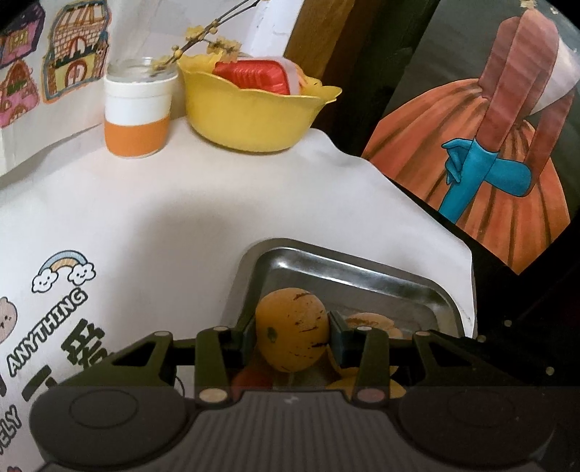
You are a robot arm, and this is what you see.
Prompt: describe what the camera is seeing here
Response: A black gripper is over a dark tray of round fruit on a white surface with printed drawings, with a yellow bowl and a white and orange container behind.

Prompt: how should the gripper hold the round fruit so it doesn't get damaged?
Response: Grip gently around its sides, don't squeeze hard.

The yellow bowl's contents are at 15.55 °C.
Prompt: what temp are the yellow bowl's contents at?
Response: 15.55 °C

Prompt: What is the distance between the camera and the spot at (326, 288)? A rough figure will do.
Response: 0.22 m

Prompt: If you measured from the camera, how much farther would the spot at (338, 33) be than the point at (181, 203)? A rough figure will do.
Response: 0.08 m

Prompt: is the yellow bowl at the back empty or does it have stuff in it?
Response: It has stuff in it, including a red item with a clear part.

